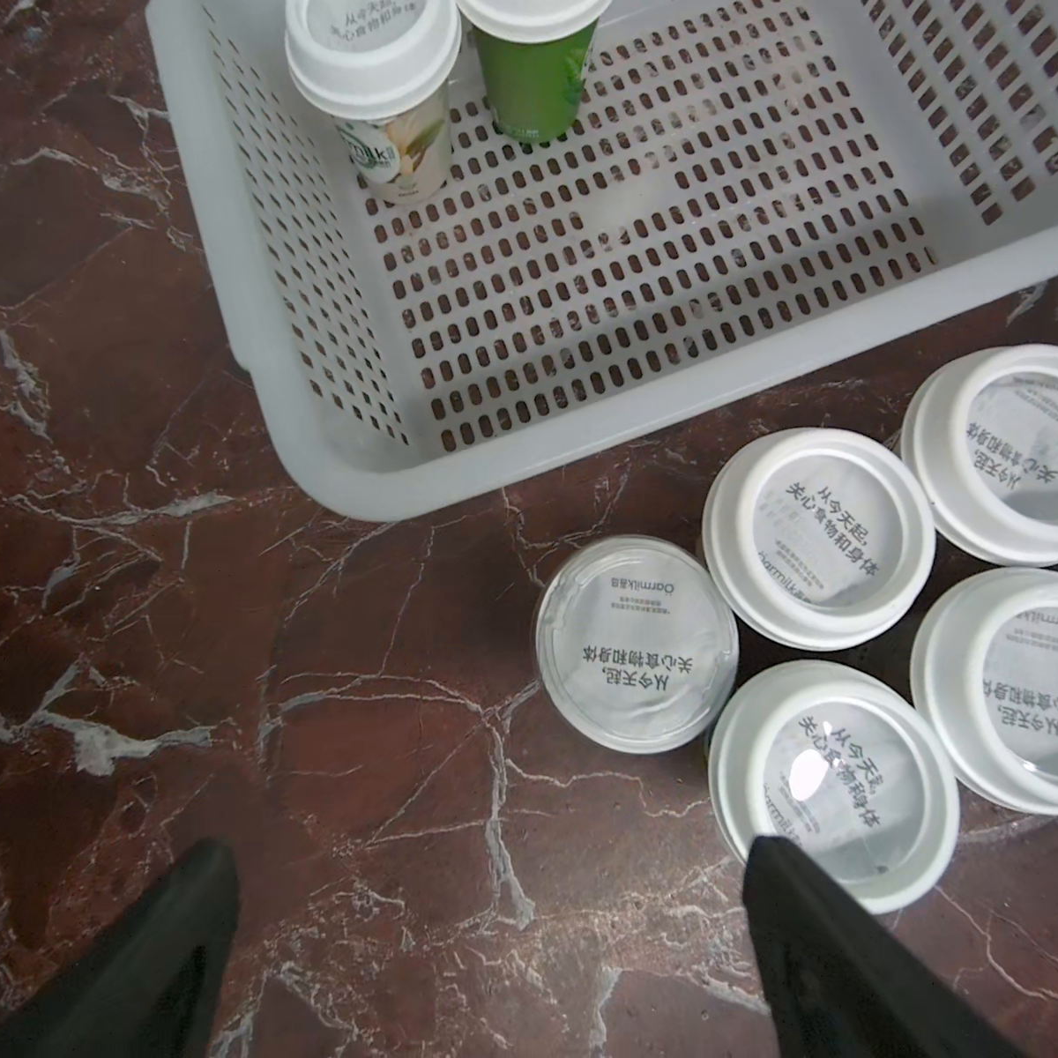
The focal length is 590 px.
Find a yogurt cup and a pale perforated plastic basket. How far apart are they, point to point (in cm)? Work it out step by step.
Yogurt cup: at (633, 614), depth ≈ 21.7 cm
Pale perforated plastic basket: at (821, 170), depth ≈ 29.7 cm
Gap in the image plane ≈ 22.8 cm
Depth gap = 29.7 − 21.7 = 8.0 cm
Total distance = √(gap in the image plane² + depth gap²) = √(22.8² + 8.0²) = 24.2 cm
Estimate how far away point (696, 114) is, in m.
0.308
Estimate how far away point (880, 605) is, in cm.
18.9
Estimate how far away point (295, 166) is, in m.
0.268
